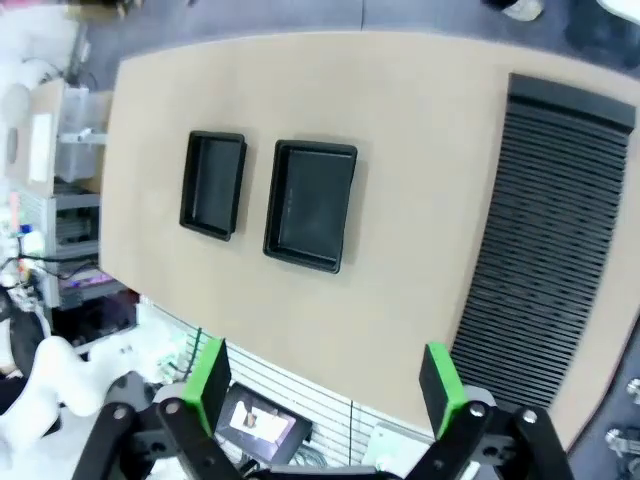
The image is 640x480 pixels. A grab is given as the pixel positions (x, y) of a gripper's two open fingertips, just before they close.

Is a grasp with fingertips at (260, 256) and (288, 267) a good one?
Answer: No

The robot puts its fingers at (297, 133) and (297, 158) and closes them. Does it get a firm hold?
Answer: Yes

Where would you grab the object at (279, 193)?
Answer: [[265, 201], [294, 205]]

